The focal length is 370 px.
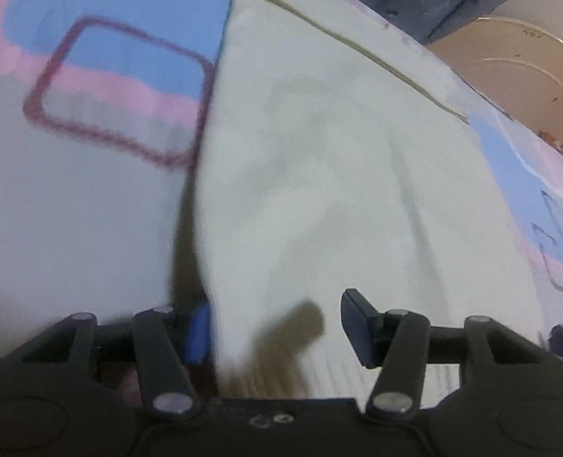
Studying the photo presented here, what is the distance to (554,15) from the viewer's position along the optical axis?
47.07 inches

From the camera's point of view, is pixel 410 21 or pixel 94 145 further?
pixel 410 21

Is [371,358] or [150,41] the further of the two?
[150,41]

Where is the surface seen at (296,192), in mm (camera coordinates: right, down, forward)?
(9, -21, 222)

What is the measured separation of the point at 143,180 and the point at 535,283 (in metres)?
0.436

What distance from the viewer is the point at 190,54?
235mm

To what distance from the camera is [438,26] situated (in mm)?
1257

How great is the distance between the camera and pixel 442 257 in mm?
278

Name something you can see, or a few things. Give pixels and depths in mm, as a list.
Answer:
- cream headboard [529,64]: 1428 mm
- cream garment [344,169]: 260 mm

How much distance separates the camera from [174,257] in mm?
162

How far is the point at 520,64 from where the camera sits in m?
1.433

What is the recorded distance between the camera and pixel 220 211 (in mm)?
185

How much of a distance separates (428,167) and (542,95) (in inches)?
73.71

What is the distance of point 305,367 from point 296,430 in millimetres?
114

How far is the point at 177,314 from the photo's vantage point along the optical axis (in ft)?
0.366

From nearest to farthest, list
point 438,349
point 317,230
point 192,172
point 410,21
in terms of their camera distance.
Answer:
point 438,349 < point 192,172 < point 317,230 < point 410,21

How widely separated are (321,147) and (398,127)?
0.131 meters

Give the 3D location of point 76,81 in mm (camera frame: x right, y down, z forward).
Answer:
(-115, -80, 174)
